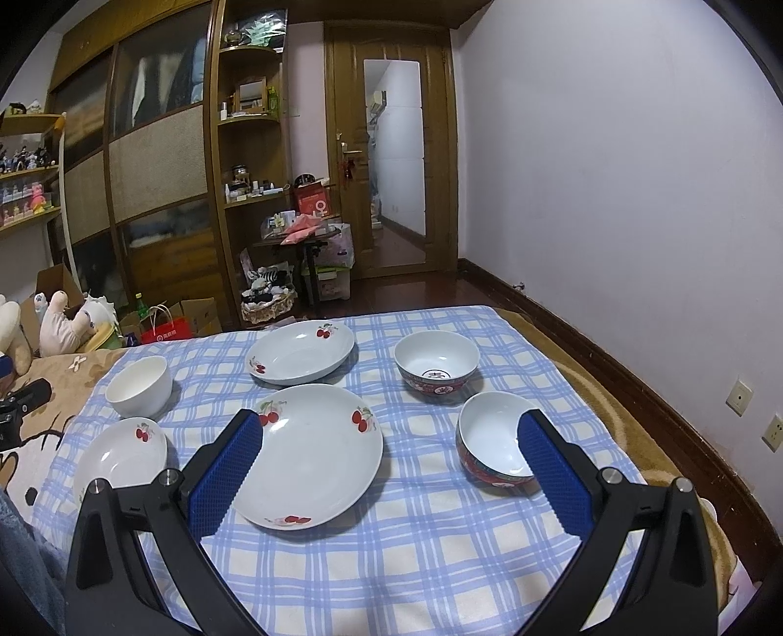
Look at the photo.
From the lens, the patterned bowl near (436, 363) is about 17 in away.
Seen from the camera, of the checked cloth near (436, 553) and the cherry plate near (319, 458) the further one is the cherry plate.
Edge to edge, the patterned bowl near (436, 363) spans 4 in.
